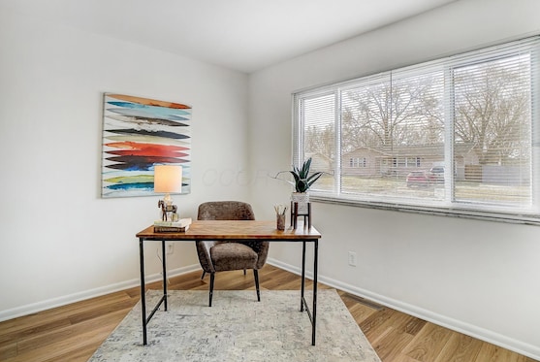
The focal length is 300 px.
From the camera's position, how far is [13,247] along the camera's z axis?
2442mm

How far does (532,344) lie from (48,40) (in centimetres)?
438

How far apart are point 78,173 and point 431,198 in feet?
10.4

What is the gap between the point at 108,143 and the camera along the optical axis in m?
2.89

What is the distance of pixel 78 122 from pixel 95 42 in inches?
31.6

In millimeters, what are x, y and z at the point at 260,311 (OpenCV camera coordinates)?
(-85, 1110, 2570)

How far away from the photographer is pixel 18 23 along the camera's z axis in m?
2.41

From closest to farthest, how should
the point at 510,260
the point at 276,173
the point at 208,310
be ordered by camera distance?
the point at 510,260
the point at 208,310
the point at 276,173

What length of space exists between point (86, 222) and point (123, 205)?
365mm

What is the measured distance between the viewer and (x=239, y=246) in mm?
2959

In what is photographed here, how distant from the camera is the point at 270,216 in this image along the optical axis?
151 inches

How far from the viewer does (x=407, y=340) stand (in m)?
2.21

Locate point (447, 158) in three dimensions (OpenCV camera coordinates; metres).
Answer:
(1.41, -0.18, 2.42)

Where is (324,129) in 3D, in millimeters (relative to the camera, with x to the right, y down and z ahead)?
(599, -571, 3316)

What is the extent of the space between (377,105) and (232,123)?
1.88 meters

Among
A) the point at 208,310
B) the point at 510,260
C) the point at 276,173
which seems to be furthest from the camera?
the point at 276,173

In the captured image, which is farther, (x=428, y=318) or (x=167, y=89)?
(x=167, y=89)

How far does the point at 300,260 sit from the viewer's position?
11.6 ft

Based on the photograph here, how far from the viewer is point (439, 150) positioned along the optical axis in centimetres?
246

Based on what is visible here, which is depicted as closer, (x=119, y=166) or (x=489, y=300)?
(x=489, y=300)

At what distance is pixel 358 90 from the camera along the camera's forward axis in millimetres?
2996

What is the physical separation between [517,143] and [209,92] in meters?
3.04
